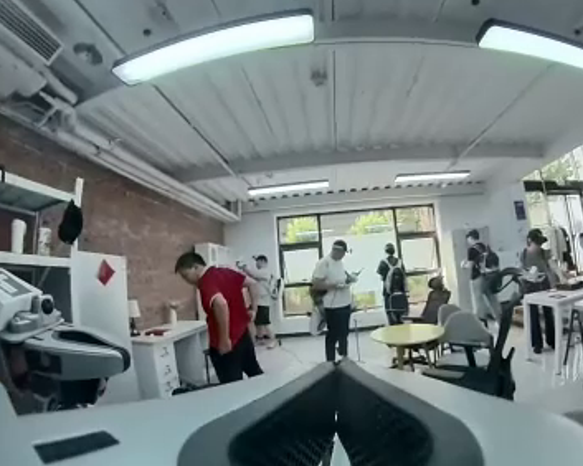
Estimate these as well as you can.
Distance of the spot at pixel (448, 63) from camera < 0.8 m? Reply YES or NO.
NO
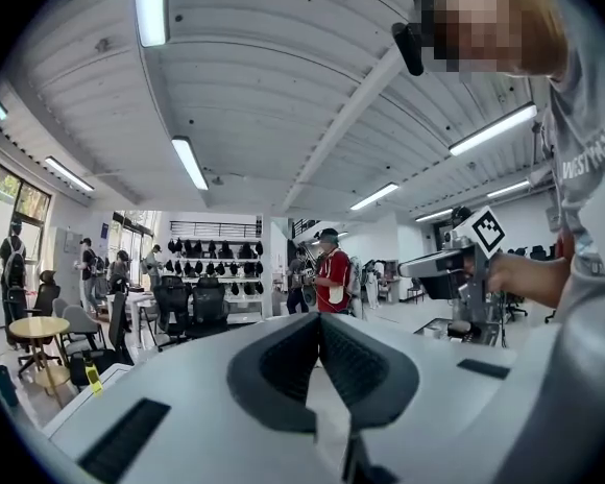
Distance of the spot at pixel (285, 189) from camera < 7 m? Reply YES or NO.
YES
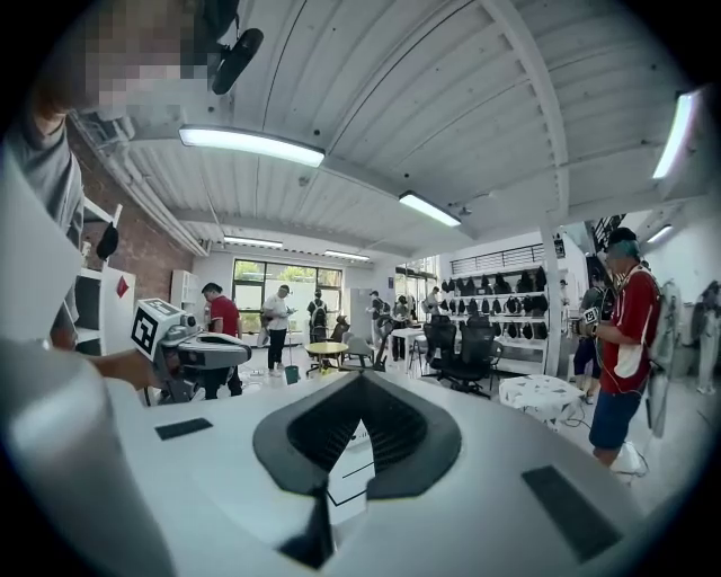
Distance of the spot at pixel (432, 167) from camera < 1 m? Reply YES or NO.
NO
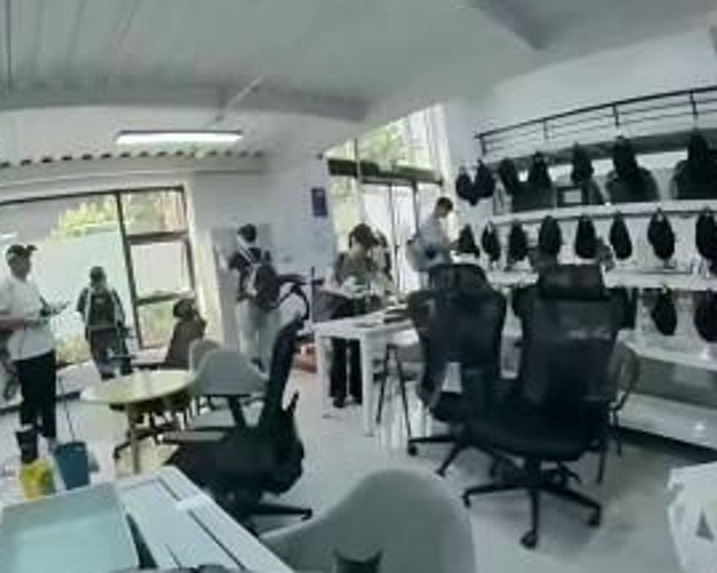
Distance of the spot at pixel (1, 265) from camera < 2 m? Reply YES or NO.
NO
